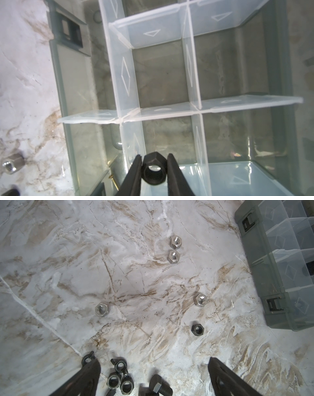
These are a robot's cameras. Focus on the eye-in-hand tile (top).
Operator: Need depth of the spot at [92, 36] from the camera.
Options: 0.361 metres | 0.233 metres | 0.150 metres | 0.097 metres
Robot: 0.150 metres
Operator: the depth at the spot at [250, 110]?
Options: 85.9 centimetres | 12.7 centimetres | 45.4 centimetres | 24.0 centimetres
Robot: 12.7 centimetres
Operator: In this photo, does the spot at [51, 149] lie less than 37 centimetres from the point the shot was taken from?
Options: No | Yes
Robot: Yes
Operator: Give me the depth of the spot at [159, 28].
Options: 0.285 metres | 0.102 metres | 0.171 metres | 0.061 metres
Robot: 0.102 metres
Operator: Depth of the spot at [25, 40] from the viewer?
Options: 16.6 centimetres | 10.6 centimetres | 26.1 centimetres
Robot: 16.6 centimetres
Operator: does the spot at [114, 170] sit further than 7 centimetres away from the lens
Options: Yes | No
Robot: Yes
